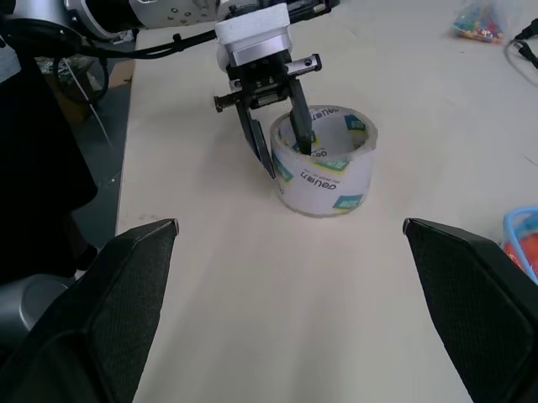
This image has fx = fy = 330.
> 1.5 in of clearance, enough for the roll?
No.
